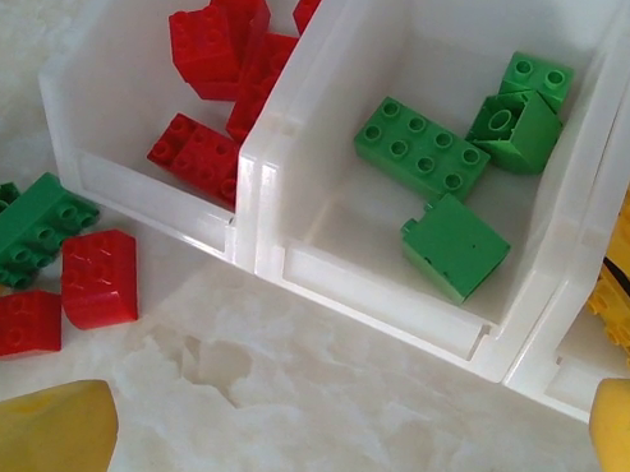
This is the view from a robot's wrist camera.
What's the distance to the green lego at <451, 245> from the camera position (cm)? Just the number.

23

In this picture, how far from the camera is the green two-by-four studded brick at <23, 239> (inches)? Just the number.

10

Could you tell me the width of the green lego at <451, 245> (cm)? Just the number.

4

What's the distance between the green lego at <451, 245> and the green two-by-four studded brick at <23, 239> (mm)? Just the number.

219

